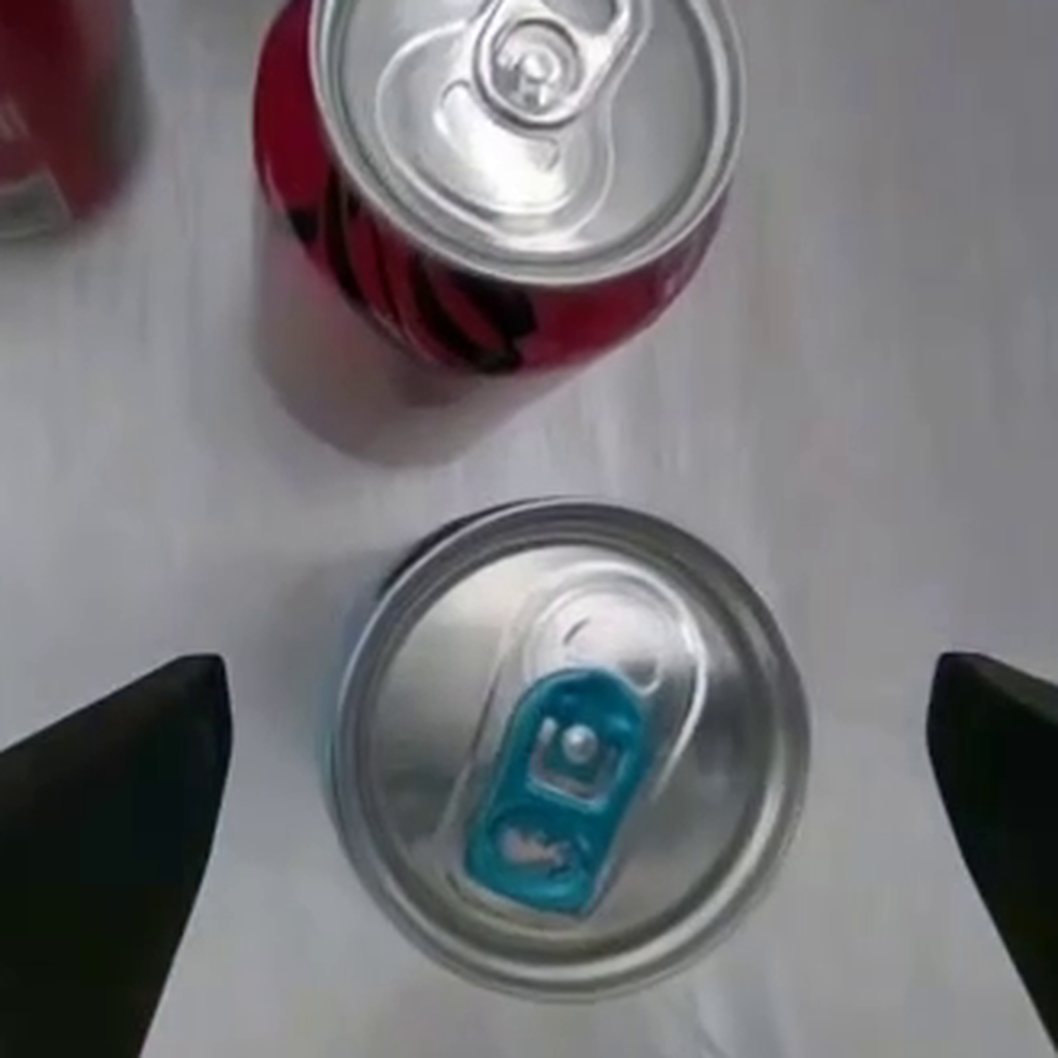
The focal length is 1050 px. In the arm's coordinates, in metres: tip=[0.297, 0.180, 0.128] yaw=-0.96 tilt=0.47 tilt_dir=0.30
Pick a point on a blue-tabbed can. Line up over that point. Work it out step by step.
Blue-tabbed can: pixel (570, 747)
Going straight down, the gripper lands at: (575, 705)
Gap right in the picture ≈ -0.001 m
Gap up in the picture ≈ -0.004 m
Picture right, in the arm's axes = (cos(yaw), sin(yaw)) = (cos(-0.96), sin(-0.96)) = (0.574, -0.819)
Picture up, in the arm's axes = (-sin(yaw), cos(yaw)) = (0.819, 0.574)
Move = gap right * picture right + gap up * picture up = -0.001 * (0.574, -0.819) + (-0.004) * (0.819, 0.574) = (-0.004, -0.001) m
New position = tip + move = (0.297, 0.180) + (-0.004, -0.001) = (0.293, 0.179) m
Length of the move = sqrt((-0.004)^2 + (-0.001)^2) = 0.004 m
Lined up before the move (within 0.02 m)? 0.004 < 0.02, so yes
